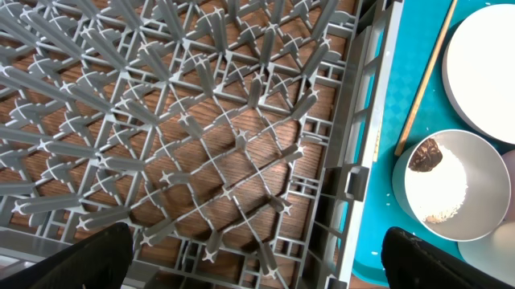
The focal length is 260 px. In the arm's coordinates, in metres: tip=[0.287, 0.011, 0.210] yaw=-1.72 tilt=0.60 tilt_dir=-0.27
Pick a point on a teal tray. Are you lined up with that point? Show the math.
Teal tray: pixel (424, 13)
Spot straight below the gripper: (242, 199)
Error right in the image: about 0.242 m
Error up in the image: about 0.251 m
Image right, in the arm's axes = (cos(yaw), sin(yaw)) = (cos(-1.72), sin(-1.72)) = (-0.149, -0.989)
Image up, in the arm's axes = (-sin(yaw), cos(yaw)) = (0.989, -0.149)
Move = error right * image right + error up * image up = 0.242 * (-0.149, -0.989) + 0.251 * (0.989, -0.149) = (0.212, -0.277) m
New position = tip + move = (0.287, 0.011) + (0.212, -0.277) = (0.499, -0.266) m
Distance to move = sqrt(0.212^2 + (-0.277)^2) = 0.349 m
Lined up (within 0.02 m)? 0.349 >= 0.02, so no
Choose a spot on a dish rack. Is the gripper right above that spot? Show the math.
Dish rack: pixel (97, 36)
Spot straight below the gripper: (242, 199)
Error right in the image: about -0.136 m
Error up in the image: about 0.149 m
Image right, in the arm's axes = (cos(yaw), sin(yaw)) = (cos(-1.72), sin(-1.72)) = (-0.149, -0.989)
Image up, in the arm's axes = (-sin(yaw), cos(yaw)) = (0.989, -0.149)
Move = error right * image right + error up * image up = -0.136 * (-0.149, -0.989) + 0.149 * (0.989, -0.149) = (0.168, 0.112) m
New position = tip + move = (0.287, 0.011) + (0.168, 0.112) = (0.455, 0.123) m
Distance to move = sqrt(0.168^2 + 0.112^2) = 0.202 m
Lined up (within 0.02 m)? 0.202 >= 0.02, so no
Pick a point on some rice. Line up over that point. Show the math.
Rice: pixel (437, 187)
Spot straight below the gripper: (242, 199)
Error right in the image: about 0.238 m
Error up in the image: about 0.016 m
Image right, in the arm's axes = (cos(yaw), sin(yaw)) = (cos(-1.72), sin(-1.72)) = (-0.149, -0.989)
Image up, in the arm's axes = (-sin(yaw), cos(yaw)) = (0.989, -0.149)
Move = error right * image right + error up * image up = 0.238 * (-0.149, -0.989) + 0.016 * (0.989, -0.149) = (-0.020, -0.238) m
New position = tip + move = (0.287, 0.011) + (-0.020, -0.238) = (0.267, -0.227) m
Distance to move = sqrt((-0.020)^2 + (-0.238)^2) = 0.239 m
Lined up before moving (within 0.02 m)? 0.239 >= 0.02, so no
